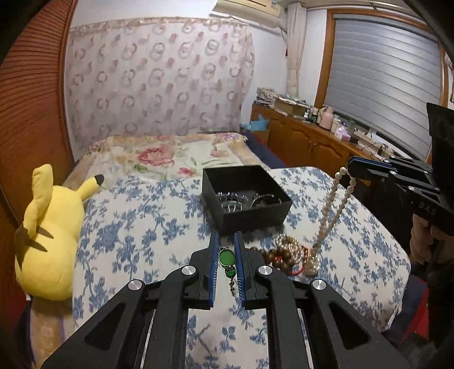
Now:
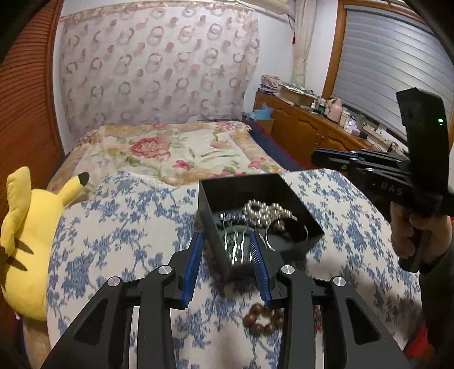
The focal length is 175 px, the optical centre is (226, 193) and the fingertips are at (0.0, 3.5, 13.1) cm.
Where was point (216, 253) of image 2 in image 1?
[215, 216]
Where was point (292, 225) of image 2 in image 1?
[270, 199]
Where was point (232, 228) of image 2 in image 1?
[227, 202]
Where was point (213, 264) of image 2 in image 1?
[213, 223]
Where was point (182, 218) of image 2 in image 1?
[190, 197]
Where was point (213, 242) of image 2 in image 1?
[213, 210]
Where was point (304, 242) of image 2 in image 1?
[275, 204]
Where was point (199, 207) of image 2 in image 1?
[203, 190]
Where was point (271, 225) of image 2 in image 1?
[255, 200]
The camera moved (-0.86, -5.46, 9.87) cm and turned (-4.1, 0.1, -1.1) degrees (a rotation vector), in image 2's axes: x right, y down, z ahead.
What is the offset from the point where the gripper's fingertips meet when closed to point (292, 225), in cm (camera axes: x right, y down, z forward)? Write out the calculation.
In image 1: (270, 199)
Lens distortion: small
Corrected for the turn = (270, 199) rotated by (4.1, -0.1, 1.1) degrees = (270, 187)
Shift in y = 187 − 225 = -38 px
Pixels from centre = 187 − 193 = -6 px
Depth = (focal length × move down − pixels from centre × move ahead) / shift = (175 × (-5.46) − (-6) × 9.87) / (-38) = (-955.5 − (-59.22)) / (-38) = -896.28 / (-38) = 23.6 cm
Right of the camera ≈ 9.5 cm
Down from the camera ≈ 4.6 cm
Offset = (right, down, depth) − fingertips = (9.5, 4.6, 23.6) − (0.0, 3.5, 13.1) = (9.5, 1.1, 10.5) cm
If I closed now, would that point be between the fingertips? no
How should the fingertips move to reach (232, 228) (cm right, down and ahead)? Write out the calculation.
In image 1: (227, 202)
Lens distortion: small
Corrected for the turn = (227, 202) rotated by (4.1, -0.1, 1.1) degrees = (227, 189)
Shift in y = 189 − 228 = -39 px
Pixels from centre = 189 − 193 = -4 px
Depth = (focal length × move down − pixels from centre × move ahead) / shift = (175 × (-5.46) − (-4) × 9.87) / (-39) = (-955.5 − (-39.48)) / (-39) = -916.02 / (-39) = 23.5 cm
Right of the camera = (x − centre x) × depth / focal length = (232 − 226) × 23.5 / 175 = 0.8 cm
Down from the camera = (y − centre y) × depth / focal length = (228 − 193) × 23.5 / 175 = 4.7 cm
Offset = (right, down, depth) − fingertips = (0.8, 4.7, 23.5) − (0.0, 3.5, 13.1) = (0.8, 1.2, 10.4) cm
If I closed now, would that point be between the fingertips? no
